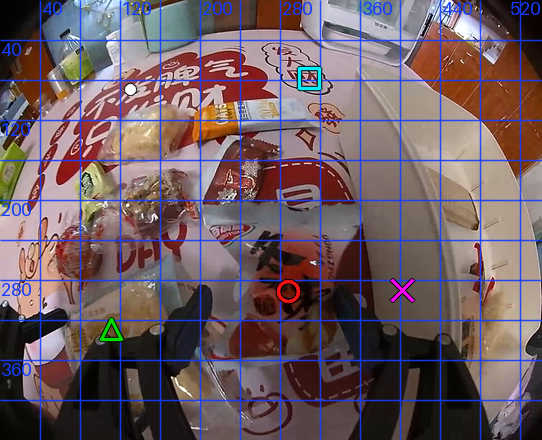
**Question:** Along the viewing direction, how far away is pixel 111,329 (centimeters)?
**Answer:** The camera is 9.4 cm from pixel 111,329.

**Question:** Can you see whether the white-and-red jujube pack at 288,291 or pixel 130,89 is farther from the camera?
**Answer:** Pixel 130,89, I'd say.

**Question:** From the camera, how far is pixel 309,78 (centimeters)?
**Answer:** Roughly 23.8 cm from the viewpoint.

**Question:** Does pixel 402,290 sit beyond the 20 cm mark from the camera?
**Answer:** No

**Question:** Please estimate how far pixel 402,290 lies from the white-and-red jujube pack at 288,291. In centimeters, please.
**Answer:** Around 7.3 cm, point to point.

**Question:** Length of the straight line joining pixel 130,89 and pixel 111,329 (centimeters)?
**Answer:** Estimated: 34.8 cm.

